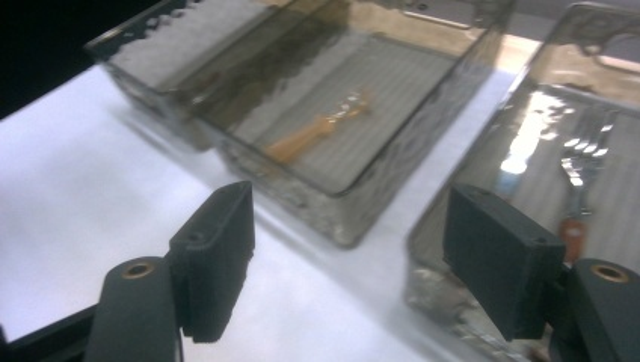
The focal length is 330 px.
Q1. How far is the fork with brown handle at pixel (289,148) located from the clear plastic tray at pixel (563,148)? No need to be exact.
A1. about 23 centimeters

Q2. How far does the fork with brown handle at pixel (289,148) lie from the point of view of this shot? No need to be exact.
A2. about 30 centimeters

